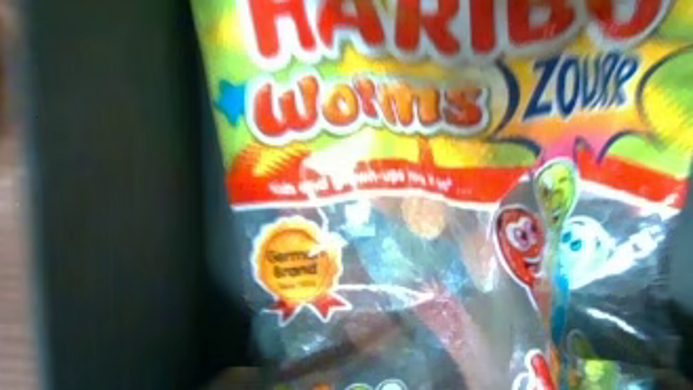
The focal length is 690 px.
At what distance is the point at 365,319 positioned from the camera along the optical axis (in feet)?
0.57

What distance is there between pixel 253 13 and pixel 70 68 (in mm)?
45

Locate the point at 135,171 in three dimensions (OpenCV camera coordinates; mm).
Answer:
(-48, -6, 167)

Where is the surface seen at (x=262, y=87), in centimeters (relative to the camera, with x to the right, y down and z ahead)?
(-2.0, -2.7, 17.3)

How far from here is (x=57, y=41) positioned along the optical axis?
142 mm

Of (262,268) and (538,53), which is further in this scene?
(262,268)

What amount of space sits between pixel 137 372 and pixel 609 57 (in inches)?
5.26

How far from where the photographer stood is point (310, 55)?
0.17 meters

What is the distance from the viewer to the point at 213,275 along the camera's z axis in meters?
0.20

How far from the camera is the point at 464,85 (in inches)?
6.32

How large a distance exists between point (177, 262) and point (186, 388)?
0.03 metres

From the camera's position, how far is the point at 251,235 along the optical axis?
0.602 ft

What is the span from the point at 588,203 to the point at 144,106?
10.9 cm

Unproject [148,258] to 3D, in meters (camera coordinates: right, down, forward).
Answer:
(-0.046, 0.015, 0.172)

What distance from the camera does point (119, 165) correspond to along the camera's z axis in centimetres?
16.1

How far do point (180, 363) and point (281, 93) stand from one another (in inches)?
2.95

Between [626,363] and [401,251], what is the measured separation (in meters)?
0.06

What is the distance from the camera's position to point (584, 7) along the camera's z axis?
155 millimetres

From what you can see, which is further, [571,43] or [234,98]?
[234,98]

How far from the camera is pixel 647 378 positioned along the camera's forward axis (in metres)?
0.16
